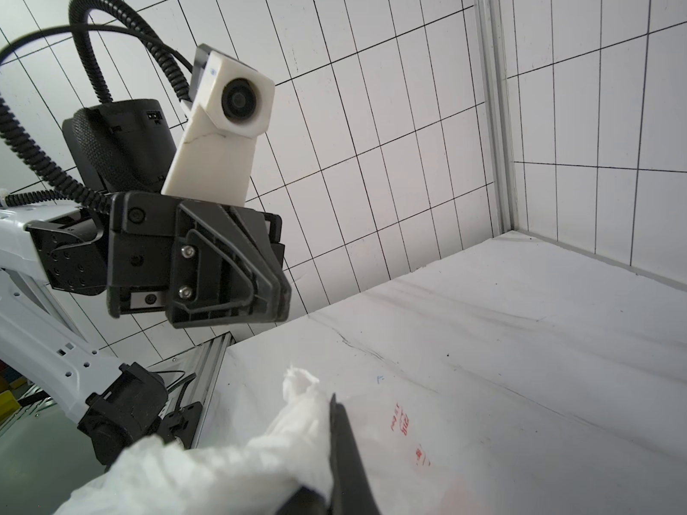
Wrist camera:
Q: Which is more close to camera, the surface at <551, 417> or the surface at <403, 90>?
A: the surface at <551, 417>
Q: How do the surface at <639, 66> and the surface at <339, 23> compare, which is closer to the camera?
A: the surface at <639, 66>
Q: Tell me the distance between the camera and the surface at <239, 289>.
A: around 15.0 cm
Q: For this image, determine the depth of the surface at <463, 132>.
A: around 64.4 cm
Q: Please report the distance between the lens and the surface at <667, 161>.
A: around 40.0 cm
